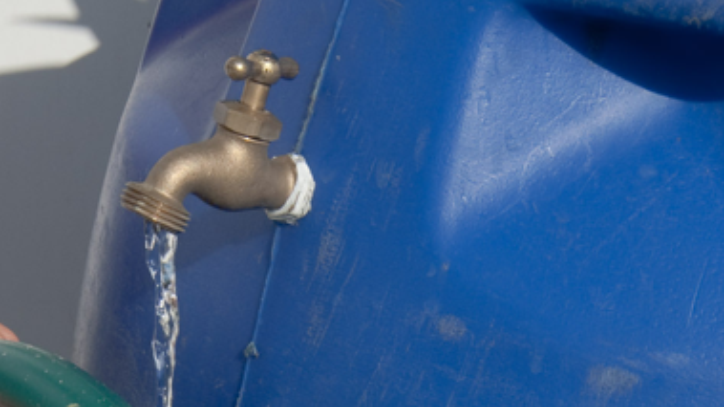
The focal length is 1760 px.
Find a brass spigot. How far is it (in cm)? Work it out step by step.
Position in the image: (230, 157)
Edge pixels: (159, 226), (297, 71)
Size in the image = √((297 − 159)² + (226 − 71)²) = 208 px
Real size ≈ 7.8 cm
Depth = focal length × real size / size in the image = 1760 × 7.8 / 208 = 66.0 cm
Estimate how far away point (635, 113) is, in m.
0.670
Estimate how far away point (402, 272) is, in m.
0.659
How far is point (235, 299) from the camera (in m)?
0.708
